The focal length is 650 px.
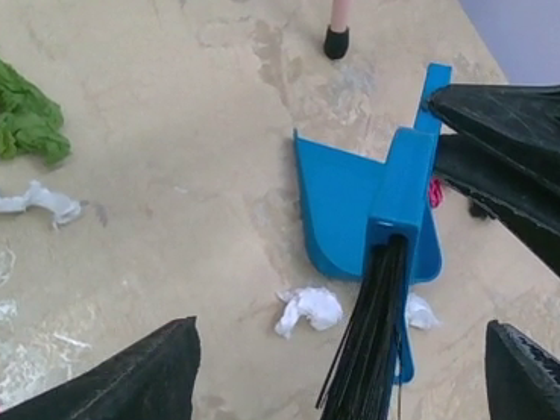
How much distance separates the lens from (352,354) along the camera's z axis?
13.8cm

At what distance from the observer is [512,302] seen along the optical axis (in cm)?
54.8

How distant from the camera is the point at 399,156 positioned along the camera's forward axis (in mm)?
177

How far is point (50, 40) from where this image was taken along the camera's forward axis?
1.356ft

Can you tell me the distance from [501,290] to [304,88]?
241mm

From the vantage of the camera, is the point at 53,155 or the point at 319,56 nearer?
the point at 53,155

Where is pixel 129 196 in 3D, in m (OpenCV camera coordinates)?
(-0.086, -0.008, 0.400)

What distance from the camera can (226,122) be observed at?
1.502 ft

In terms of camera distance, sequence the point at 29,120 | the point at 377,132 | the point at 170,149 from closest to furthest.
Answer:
the point at 29,120, the point at 170,149, the point at 377,132

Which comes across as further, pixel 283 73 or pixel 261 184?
pixel 283 73

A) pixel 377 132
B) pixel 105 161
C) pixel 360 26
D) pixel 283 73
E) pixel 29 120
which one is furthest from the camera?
pixel 360 26

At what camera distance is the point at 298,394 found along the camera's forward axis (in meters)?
0.41

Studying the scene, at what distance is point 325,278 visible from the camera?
0.45 meters

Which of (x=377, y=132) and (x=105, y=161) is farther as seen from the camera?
(x=377, y=132)

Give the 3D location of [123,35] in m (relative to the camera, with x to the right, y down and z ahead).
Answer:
(-0.098, -0.112, 0.441)

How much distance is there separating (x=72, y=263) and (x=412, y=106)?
1.090ft

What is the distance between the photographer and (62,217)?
1.201 feet

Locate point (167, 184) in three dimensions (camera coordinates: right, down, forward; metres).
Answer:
(-0.067, -0.016, 0.416)

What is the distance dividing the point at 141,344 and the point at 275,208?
325mm

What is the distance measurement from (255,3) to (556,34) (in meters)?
0.33

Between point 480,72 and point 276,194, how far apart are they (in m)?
0.32

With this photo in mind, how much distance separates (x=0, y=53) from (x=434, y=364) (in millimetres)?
347

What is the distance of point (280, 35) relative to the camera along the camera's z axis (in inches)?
20.44
